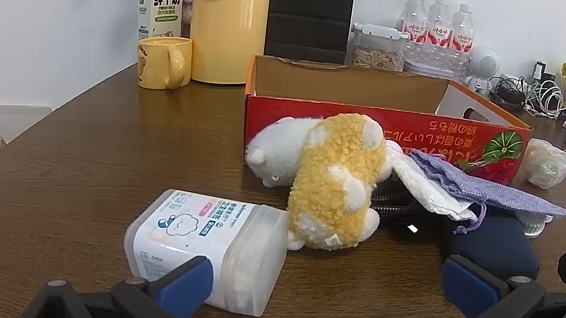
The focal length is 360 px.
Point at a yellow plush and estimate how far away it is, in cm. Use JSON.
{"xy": [343, 159], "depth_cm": 24.0}
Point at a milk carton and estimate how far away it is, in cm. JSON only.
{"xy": [160, 5], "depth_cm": 59.3}
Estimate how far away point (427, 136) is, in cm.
36.3
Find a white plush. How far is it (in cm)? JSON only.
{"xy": [273, 153], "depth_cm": 28.5}
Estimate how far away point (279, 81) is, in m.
0.543
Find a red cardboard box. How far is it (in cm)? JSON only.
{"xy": [450, 105], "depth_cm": 56.7}
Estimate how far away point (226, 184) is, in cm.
31.6
